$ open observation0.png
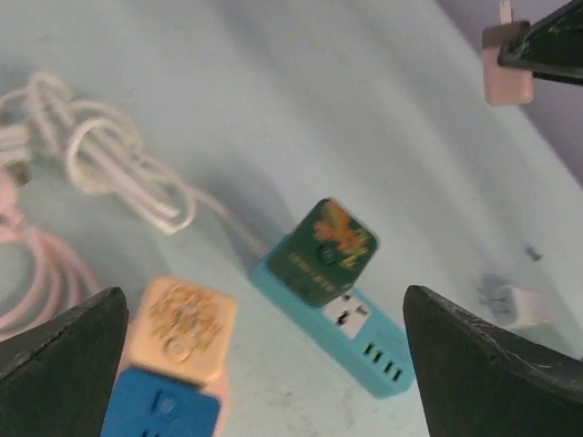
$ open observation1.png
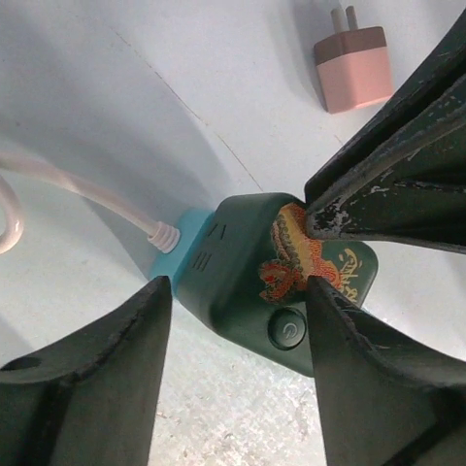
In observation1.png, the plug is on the right.
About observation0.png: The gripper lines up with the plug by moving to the left.
